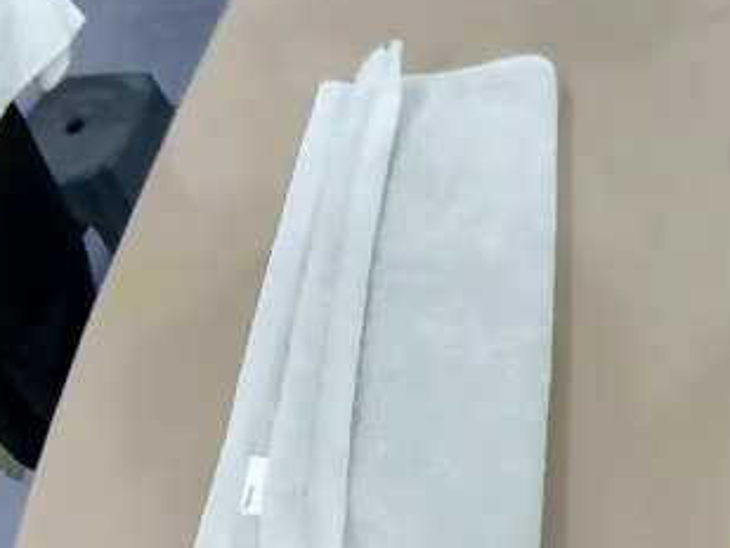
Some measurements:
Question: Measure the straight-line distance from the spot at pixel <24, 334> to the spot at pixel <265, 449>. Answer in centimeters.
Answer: 62.1 centimetres.

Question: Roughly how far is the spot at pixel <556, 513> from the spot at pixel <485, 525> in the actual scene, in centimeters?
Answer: 3.4 centimetres.

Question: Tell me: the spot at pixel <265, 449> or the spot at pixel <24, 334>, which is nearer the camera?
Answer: The spot at pixel <265, 449>.

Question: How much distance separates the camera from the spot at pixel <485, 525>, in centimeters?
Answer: 37.5 centimetres.

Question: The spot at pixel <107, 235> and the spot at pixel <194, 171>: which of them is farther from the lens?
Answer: The spot at pixel <107, 235>.

